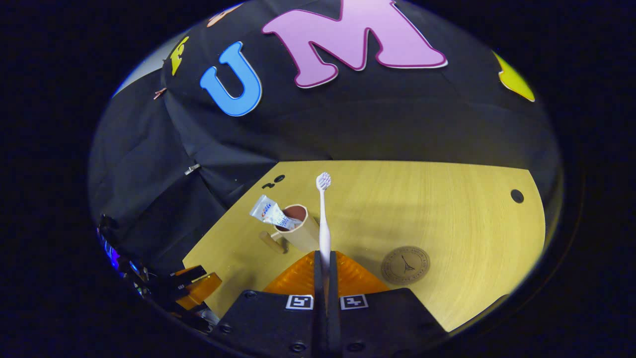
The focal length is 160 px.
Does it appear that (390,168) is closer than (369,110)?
No

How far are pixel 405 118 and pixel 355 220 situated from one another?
0.31 m

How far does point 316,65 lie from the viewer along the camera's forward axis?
0.920 feet

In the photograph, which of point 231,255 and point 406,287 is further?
point 231,255

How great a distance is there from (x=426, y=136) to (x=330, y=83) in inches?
11.44

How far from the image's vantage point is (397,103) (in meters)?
0.30

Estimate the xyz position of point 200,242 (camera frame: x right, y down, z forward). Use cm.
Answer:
(-49.8, 28.1, 49.8)

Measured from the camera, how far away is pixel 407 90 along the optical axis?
0.855ft

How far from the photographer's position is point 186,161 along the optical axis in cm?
77.1

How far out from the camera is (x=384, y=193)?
1.321 feet

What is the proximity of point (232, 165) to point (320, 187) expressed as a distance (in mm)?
817

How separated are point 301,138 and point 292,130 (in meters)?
0.05

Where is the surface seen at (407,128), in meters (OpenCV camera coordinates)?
(0.230, -0.164, 0.349)

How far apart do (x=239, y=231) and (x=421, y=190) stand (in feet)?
1.88

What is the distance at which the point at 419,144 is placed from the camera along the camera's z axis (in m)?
0.37

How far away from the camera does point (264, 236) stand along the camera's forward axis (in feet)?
0.97

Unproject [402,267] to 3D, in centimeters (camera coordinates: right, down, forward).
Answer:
(15.3, 17.4, 23.1)

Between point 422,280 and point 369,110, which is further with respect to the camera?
point 369,110

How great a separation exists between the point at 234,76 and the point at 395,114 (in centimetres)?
50.2

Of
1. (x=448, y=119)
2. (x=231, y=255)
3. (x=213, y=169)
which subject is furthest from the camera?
(x=213, y=169)

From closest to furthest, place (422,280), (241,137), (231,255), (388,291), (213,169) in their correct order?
(388,291) < (422,280) < (231,255) < (241,137) < (213,169)

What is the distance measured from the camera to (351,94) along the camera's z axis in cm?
33.2

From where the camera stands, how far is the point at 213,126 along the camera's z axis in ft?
2.08
